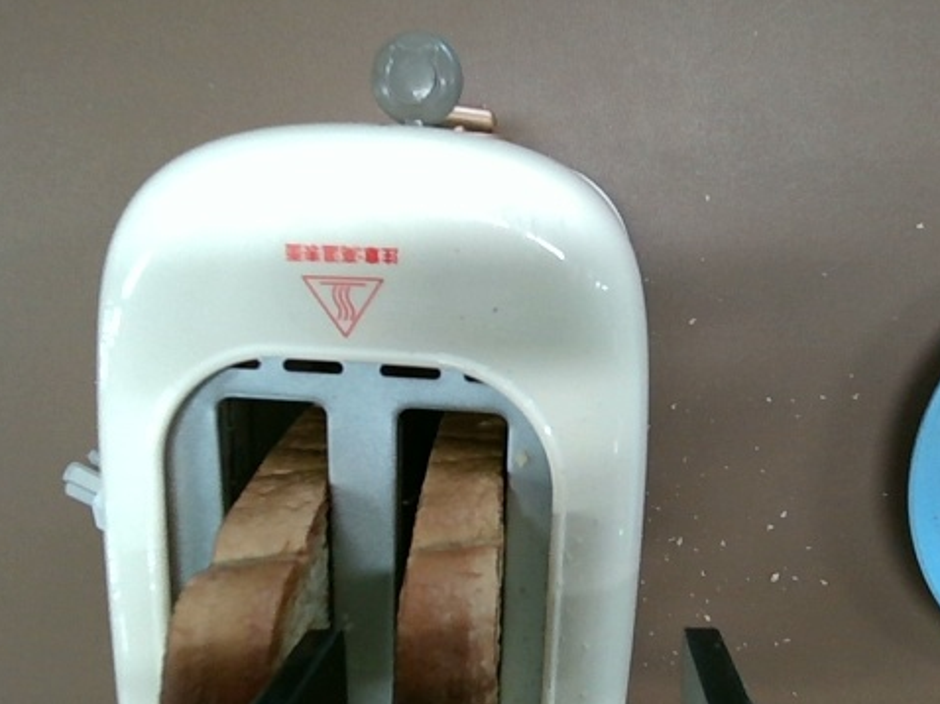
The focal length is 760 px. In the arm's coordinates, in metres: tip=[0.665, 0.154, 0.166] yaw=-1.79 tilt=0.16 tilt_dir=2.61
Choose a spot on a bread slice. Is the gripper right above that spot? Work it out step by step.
Bread slice: at (451, 588)
Where the gripper would land: (514, 658)
Offset right in the image ≈ -0.009 m
Offset up in the image ≈ 0.026 m
Image right, in the arm's axes = (cos(yaw), sin(yaw)) = (cos(-1.79), sin(-1.79)) = (-0.217, -0.976)
Image up, in the arm's axes = (-sin(yaw), cos(yaw)) = (0.976, -0.217)
Move = offset right × image right + offset up × image up = -0.009 × (-0.217, -0.976) + 0.026 × (0.976, -0.217) = (0.027, 0.003) m
Target = tip + move = (0.665, 0.154) + (0.027, 0.003) = (0.692, 0.157) m
Distance to move = √(0.027² + 0.003²) = 0.027 m
Lined up (within 0.02 m)? 0.027 ≥ 0.02, so no
